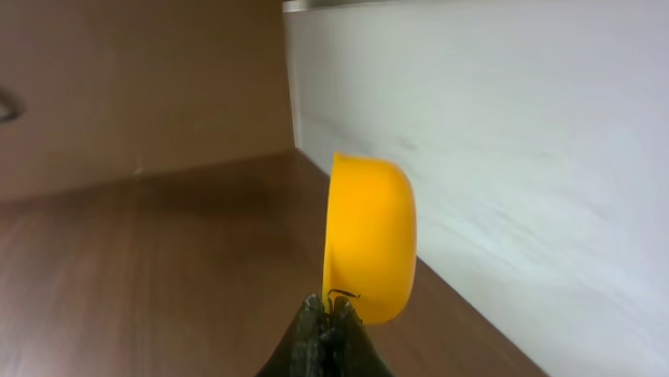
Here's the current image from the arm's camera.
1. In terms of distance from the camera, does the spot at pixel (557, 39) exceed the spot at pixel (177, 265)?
No.
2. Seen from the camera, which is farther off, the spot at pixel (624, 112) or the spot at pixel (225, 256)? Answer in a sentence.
The spot at pixel (225, 256), it's more distant.
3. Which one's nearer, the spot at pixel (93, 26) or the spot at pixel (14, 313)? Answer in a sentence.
The spot at pixel (14, 313) is closest.
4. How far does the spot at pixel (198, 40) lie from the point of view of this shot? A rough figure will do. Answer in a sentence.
The spot at pixel (198, 40) sits about 82 cm away.
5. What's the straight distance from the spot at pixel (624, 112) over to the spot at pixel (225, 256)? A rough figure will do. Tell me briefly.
Approximately 52 cm.
